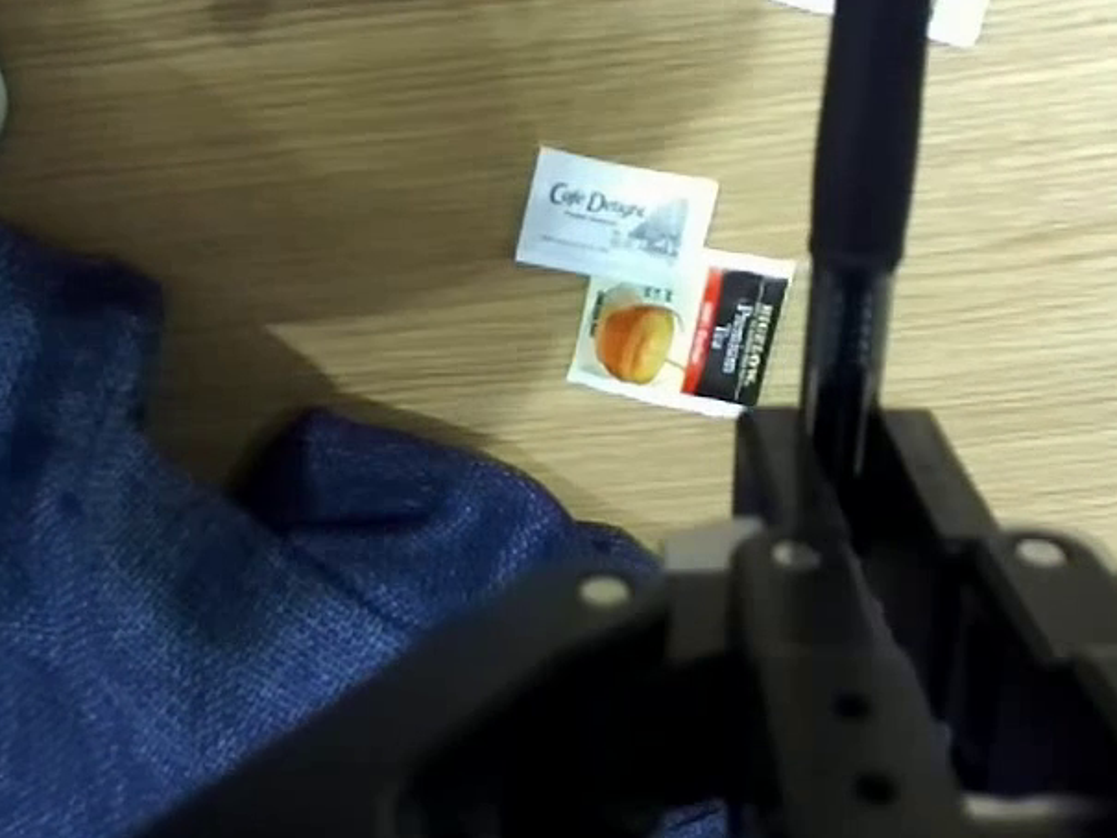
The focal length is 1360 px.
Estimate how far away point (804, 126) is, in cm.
41.5
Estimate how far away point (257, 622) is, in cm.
44.0
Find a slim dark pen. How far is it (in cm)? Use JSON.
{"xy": [866, 141], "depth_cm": 14.6}
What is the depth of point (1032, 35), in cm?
40.0
